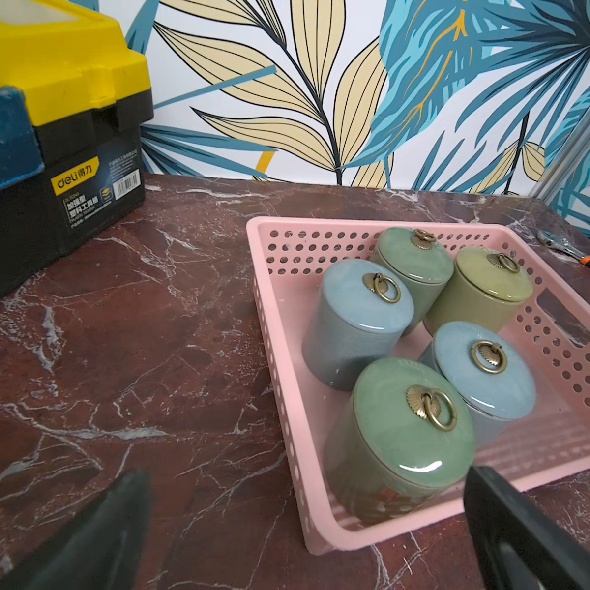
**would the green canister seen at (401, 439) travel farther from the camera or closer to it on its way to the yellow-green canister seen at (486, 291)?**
Farther

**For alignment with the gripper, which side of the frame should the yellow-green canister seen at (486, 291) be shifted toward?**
Left

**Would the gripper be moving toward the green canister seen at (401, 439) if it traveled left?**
No

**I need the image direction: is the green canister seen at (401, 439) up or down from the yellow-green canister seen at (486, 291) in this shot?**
Down

